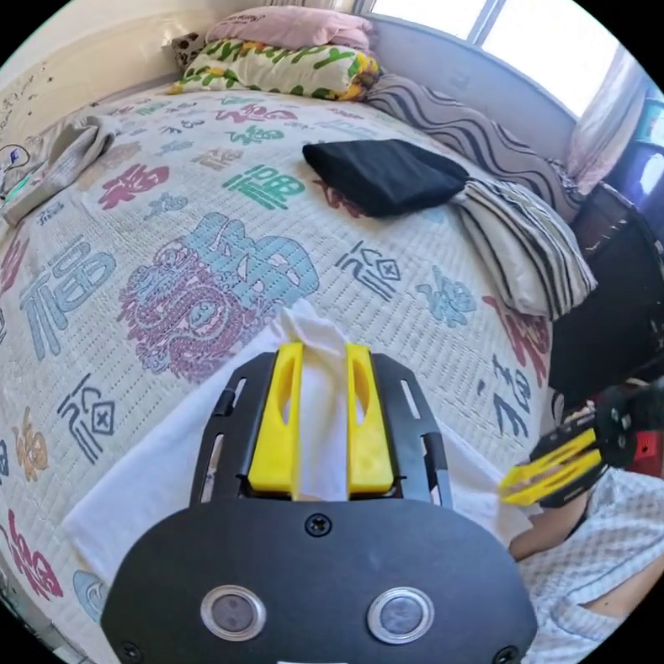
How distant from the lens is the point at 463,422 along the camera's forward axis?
0.717ft

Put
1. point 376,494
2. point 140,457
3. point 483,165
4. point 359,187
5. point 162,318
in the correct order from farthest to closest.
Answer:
point 483,165 → point 359,187 → point 162,318 → point 140,457 → point 376,494

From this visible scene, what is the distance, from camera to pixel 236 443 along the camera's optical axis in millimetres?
68

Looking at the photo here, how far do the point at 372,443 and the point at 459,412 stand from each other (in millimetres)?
202

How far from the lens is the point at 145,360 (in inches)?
6.59

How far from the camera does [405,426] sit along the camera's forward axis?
7.6 centimetres

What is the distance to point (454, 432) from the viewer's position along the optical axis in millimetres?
210

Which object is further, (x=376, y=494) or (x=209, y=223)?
(x=209, y=223)

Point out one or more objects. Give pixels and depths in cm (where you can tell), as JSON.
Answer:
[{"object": "white t-shirt", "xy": [161, 465], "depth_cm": 14.0}, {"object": "grey garment", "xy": [61, 159]}, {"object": "folded black garment", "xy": [385, 171], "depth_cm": 32.8}]

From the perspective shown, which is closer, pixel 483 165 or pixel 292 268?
pixel 292 268

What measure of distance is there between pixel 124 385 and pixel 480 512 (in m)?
0.378

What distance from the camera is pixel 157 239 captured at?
0.734 ft

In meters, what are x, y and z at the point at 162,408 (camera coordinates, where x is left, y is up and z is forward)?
(0.139, -0.062, 0.157)

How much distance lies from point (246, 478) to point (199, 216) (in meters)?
0.303

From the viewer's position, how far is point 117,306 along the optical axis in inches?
7.05

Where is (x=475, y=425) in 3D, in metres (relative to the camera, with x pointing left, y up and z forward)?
(-0.158, -0.101, 0.220)

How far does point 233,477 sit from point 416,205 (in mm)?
411

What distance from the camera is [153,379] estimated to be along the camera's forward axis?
0.537 feet
